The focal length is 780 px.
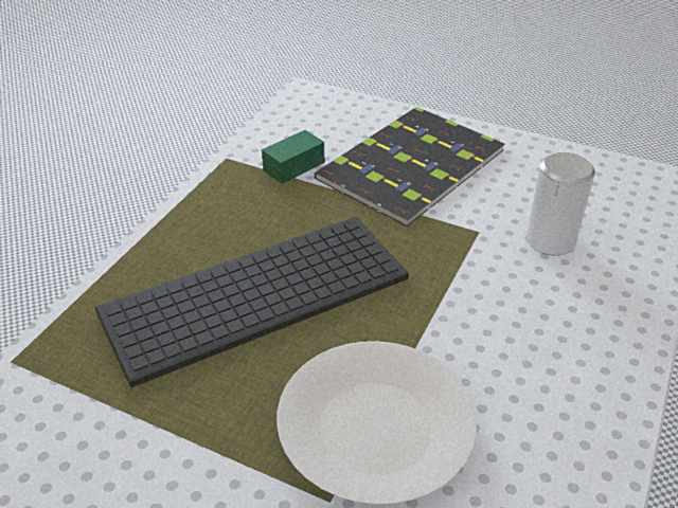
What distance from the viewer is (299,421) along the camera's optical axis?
0.80 metres

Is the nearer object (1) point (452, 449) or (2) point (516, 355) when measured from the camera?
(1) point (452, 449)

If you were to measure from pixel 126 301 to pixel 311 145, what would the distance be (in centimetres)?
37.1

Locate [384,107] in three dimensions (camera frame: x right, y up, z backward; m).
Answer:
(0.075, 0.244, -1.300)

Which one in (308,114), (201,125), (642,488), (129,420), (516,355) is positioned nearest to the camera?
(642,488)

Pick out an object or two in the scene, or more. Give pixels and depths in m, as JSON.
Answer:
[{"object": "keyboard", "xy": [245, 298], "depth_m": 0.934}, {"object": "plate", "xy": [376, 422], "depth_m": 0.811}, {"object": "block", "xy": [293, 156], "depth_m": 1.122}, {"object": "can", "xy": [559, 203], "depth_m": 0.959}]

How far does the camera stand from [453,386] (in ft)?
2.71

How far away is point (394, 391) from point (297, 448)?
13.1 centimetres

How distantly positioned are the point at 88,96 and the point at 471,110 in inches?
51.86

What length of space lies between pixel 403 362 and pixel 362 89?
2016mm

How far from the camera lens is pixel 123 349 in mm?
872

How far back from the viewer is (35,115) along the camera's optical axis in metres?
2.61

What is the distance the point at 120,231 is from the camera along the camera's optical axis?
2153 mm

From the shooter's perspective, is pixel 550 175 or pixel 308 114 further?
pixel 308 114

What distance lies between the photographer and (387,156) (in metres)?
1.17

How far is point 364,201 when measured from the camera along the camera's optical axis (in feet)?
3.60

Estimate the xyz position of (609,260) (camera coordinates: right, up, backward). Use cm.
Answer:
(35.0, -0.9, -101.1)

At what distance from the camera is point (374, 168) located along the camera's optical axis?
3.752 ft
